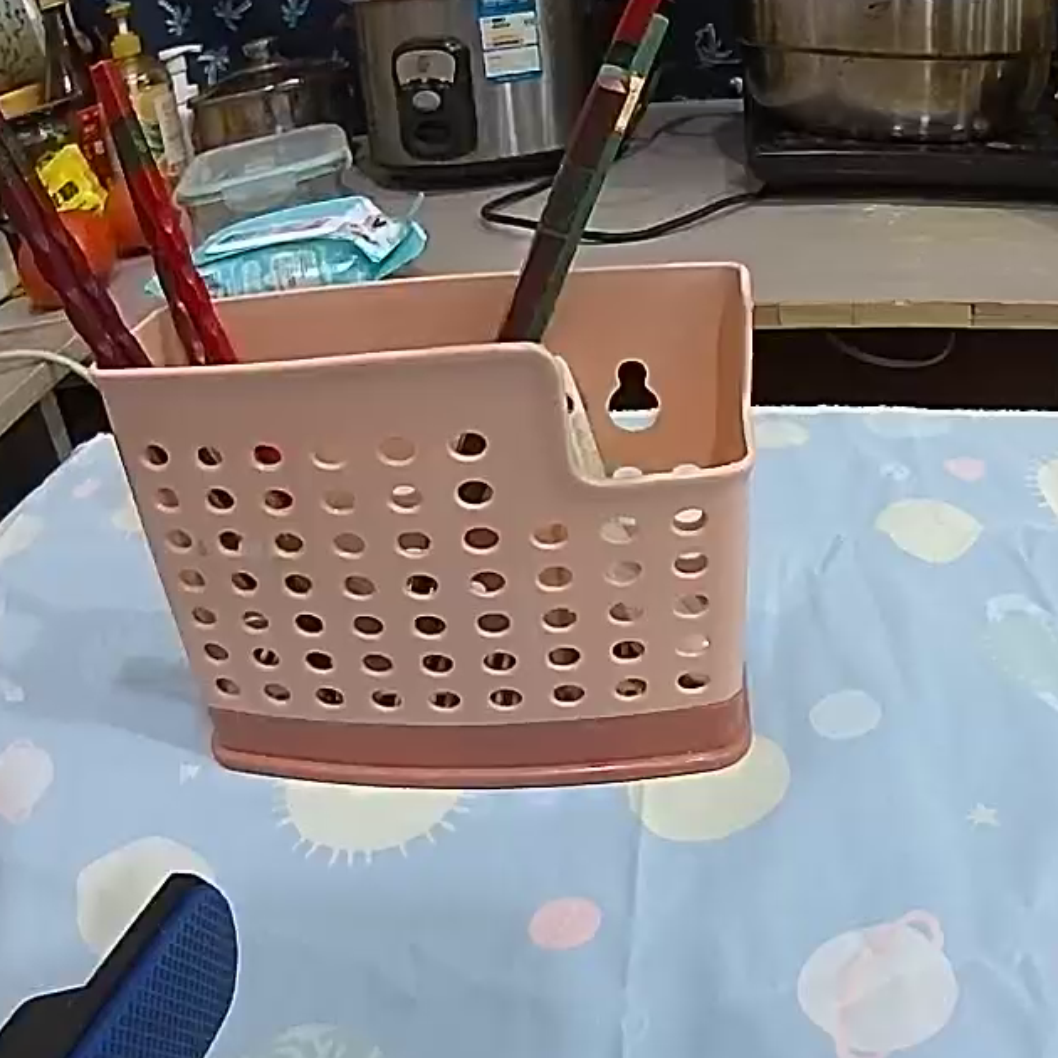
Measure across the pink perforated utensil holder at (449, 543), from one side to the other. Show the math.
Physical size ≈ 15.8 cm
Edge pixels: (423, 280), (435, 787)
Apparent size = √((435 − 423)² + (787 − 280)²) = 507 px
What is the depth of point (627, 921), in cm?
27.7
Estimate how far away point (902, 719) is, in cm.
33.6
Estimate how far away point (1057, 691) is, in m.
0.34
